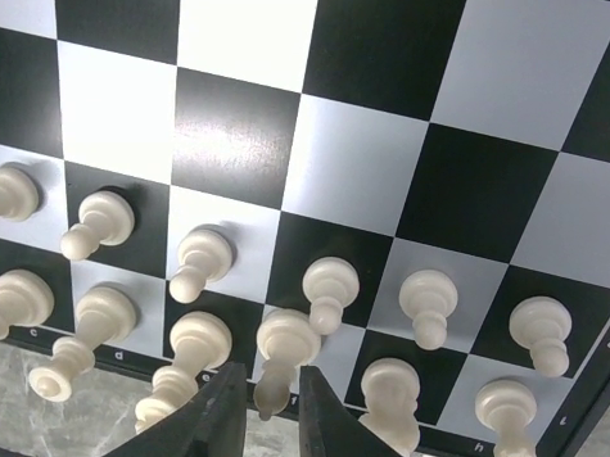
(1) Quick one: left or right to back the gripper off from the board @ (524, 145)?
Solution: Left.
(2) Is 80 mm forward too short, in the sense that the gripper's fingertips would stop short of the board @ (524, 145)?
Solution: No.
